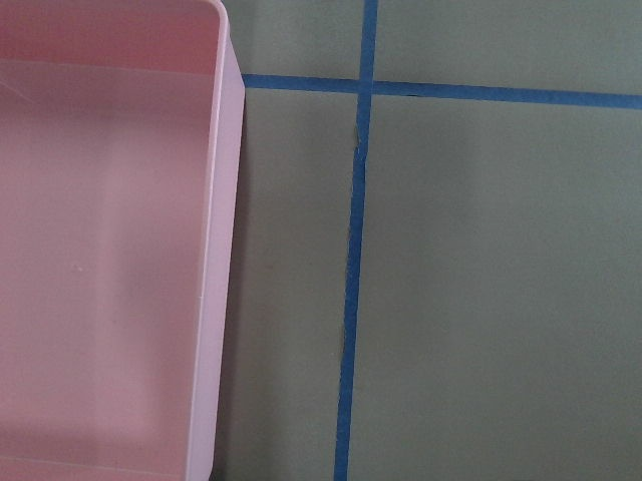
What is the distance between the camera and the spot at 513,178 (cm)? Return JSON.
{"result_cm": 34.9}
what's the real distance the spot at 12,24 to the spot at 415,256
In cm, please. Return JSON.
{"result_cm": 31.6}
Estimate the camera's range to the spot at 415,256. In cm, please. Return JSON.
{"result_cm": 35.1}
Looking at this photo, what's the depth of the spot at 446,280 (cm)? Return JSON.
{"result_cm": 35.1}
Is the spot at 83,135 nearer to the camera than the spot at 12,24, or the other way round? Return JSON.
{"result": "spot at 12,24"}
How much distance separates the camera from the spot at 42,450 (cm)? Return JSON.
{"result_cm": 35.3}
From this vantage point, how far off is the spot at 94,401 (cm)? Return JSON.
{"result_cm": 35.3}
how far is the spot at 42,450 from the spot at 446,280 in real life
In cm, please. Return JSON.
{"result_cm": 33.5}
